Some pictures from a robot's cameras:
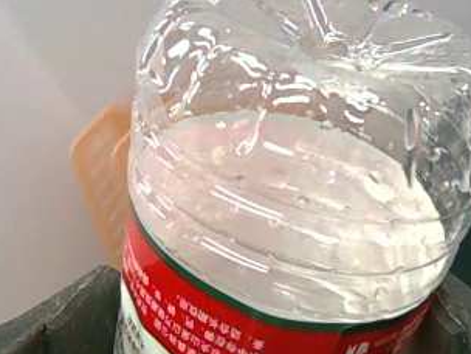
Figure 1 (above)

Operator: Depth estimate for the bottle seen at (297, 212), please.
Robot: ~10.7 centimeters.
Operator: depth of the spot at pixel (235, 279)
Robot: ~10.6 centimeters.
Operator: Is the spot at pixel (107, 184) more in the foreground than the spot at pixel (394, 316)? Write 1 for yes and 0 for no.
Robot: 0
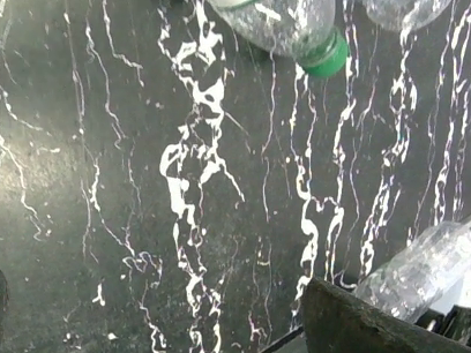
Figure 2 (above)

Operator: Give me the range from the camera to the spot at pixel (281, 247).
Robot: ~43.6 centimeters.
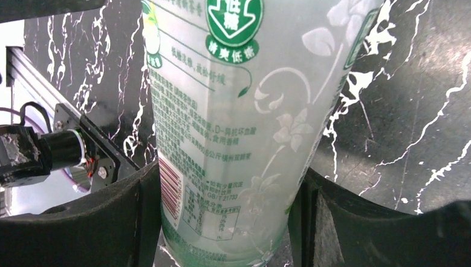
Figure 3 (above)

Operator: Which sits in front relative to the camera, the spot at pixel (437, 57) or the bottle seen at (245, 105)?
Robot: The bottle seen at (245, 105).
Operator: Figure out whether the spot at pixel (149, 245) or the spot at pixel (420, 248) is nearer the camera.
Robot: The spot at pixel (420, 248).
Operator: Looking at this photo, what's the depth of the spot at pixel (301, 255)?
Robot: ~10.4 centimeters.
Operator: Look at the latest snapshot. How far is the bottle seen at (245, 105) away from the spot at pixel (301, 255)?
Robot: ~7.3 centimeters.
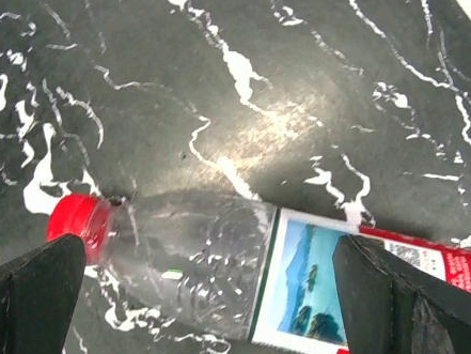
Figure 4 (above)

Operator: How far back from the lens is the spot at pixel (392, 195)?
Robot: ~24.1 centimeters.
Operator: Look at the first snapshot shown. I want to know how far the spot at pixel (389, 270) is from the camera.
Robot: ~10.8 centimeters.
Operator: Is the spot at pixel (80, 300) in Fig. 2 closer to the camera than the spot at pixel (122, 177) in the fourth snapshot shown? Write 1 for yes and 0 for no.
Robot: 0
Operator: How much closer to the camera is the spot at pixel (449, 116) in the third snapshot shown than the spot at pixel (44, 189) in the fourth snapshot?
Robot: 7.9 centimeters.
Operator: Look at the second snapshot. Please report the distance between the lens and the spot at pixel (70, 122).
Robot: ~26.4 centimeters.
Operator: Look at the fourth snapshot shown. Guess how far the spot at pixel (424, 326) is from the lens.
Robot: ~8.3 centimeters.
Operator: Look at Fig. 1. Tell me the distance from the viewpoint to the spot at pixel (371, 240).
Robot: ~10.7 centimeters.
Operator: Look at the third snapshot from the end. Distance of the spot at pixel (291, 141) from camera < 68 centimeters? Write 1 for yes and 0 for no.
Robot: 1
